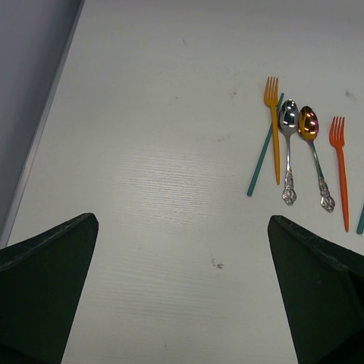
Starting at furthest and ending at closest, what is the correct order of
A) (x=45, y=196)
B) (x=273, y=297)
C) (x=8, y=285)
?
(x=45, y=196) → (x=273, y=297) → (x=8, y=285)

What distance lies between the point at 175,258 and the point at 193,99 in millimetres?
247

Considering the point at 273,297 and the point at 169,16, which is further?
the point at 169,16

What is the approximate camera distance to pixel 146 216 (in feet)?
1.349

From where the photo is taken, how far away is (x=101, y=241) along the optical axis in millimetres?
401

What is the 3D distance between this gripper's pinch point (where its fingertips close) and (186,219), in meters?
0.263

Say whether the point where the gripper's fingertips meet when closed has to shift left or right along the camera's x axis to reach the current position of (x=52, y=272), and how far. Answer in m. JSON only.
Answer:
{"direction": "left", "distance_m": 0.046}

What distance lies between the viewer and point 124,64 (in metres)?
0.498

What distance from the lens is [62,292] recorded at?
0.112m

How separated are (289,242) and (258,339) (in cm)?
30.0

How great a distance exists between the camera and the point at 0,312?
0.254ft

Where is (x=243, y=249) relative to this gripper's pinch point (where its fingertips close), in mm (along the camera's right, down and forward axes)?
(83, 72, 246)

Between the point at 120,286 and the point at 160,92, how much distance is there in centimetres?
29.7

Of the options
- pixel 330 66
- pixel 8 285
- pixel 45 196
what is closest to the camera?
pixel 8 285

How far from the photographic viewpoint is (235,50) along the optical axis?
50.6cm

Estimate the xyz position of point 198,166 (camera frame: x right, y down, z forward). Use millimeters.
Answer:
(25, -23, 436)

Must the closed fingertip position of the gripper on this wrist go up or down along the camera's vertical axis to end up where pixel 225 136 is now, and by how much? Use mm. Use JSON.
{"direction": "up", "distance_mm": 89}

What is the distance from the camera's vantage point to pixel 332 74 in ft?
1.609

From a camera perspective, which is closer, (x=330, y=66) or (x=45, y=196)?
(x=45, y=196)

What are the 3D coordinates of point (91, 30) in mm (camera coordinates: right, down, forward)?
(-157, -263, 521)

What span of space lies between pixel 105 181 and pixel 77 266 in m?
0.311

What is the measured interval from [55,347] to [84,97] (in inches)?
16.93

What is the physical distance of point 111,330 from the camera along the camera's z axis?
1.194 feet

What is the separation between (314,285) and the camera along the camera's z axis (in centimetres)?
9.2

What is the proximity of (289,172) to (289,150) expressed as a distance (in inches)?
1.42

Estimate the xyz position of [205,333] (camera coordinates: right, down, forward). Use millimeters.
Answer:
(29, 188, 362)

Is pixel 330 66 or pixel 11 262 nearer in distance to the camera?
pixel 11 262
